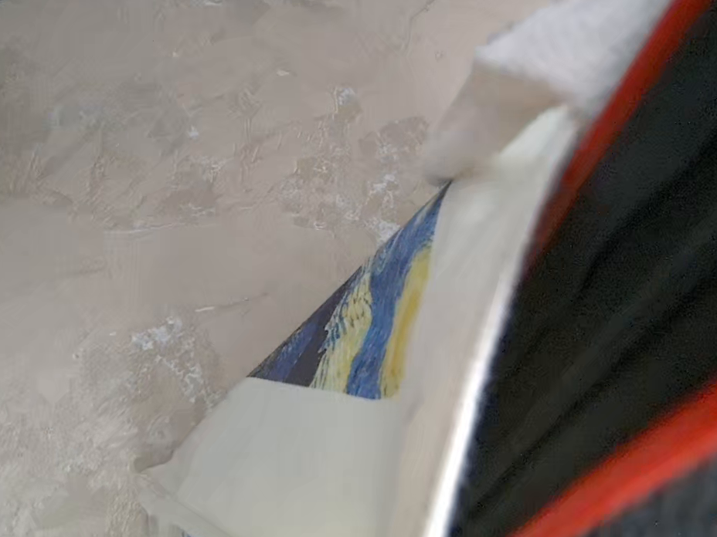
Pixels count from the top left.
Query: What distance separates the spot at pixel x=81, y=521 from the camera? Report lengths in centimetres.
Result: 28.3 centimeters
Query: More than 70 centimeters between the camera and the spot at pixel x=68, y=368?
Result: no
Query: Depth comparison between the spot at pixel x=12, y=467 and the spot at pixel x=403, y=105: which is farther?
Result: the spot at pixel x=403, y=105
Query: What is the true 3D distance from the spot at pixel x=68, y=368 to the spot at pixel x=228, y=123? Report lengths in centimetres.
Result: 17.1 centimeters
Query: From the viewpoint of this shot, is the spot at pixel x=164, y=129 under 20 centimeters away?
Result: no
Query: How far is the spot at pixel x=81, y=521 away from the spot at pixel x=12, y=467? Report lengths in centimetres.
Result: 4.5 centimeters
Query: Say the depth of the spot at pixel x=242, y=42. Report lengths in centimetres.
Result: 36.6 centimeters
